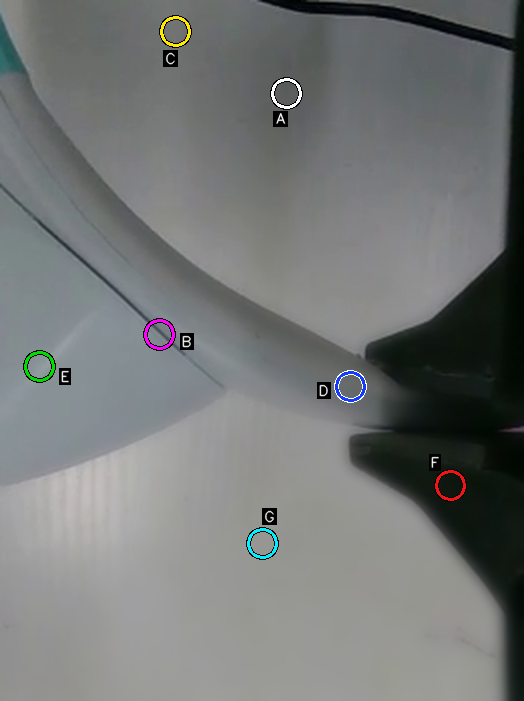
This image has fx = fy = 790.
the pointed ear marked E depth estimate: 4.5 in
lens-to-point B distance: 4.6 in
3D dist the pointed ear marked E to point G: 9.0 in
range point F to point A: 8.9 in
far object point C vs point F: point C
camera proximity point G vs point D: point D
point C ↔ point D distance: 7.9 in
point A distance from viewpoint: 11.4 in
